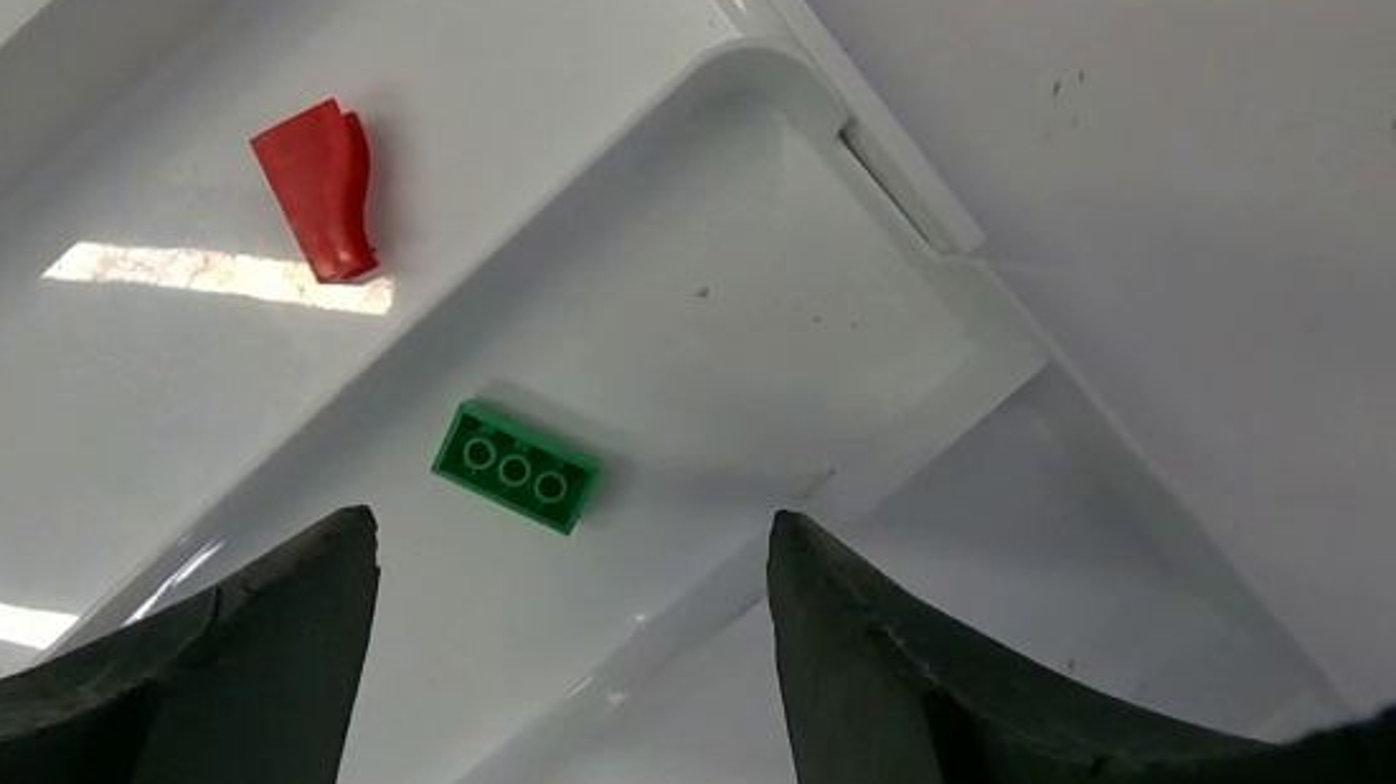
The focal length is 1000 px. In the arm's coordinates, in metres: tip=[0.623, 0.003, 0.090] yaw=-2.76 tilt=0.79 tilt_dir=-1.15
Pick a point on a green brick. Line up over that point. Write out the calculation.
Green brick: at (513, 465)
Where the gripper would land: (591, 475)
Offset right in the picture ≈ -0.016 m
Offset up in the picture ≈ 0.002 m
Picture right, in the arm's axes = (cos(yaw), sin(yaw)) = (cos(-2.76), sin(-2.76)) = (-0.928, -0.372)
Picture up, in the arm's axes = (-sin(yaw), cos(yaw)) = (0.372, -0.928)
Move = offset right × picture right + offset up × picture up = -0.016 × (-0.928, -0.372) + 0.002 × (0.372, -0.928) = (0.016, 0.004) m
Target = tip + move = (0.623, 0.003) + (0.016, 0.004) = (0.639, 0.007) m
Length of the move = √(0.016² + 0.004²) = 0.016 m
Already lined up (within 0.02 m)? 0.016 < 0.02, so yes
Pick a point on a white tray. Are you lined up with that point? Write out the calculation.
White tray: at (29, 389)
Where the gripper would land: (591, 475)
Offset right in the picture ≈ -0.124 m
Offset up in the picture ≈ 0.018 m
Picture right, in the arm's axes = (cos(yaw), sin(yaw)) = (cos(-2.76), sin(-2.76)) = (-0.928, -0.372)
Picture up, in the arm's axes = (-sin(yaw), cos(yaw)) = (0.372, -0.928)
Move = offset right × picture right + offset up × picture up = -0.124 × (-0.928, -0.372) + 0.018 × (0.372, -0.928) = (0.122, 0.029) m
Target = tip + move = (0.623, 0.003) + (0.122, 0.029) = (0.745, 0.032) m
Length of the move = √(0.122² + 0.029²) = 0.125 m
Lined up (within 0.02 m)? 0.125 ≥ 0.02, so no
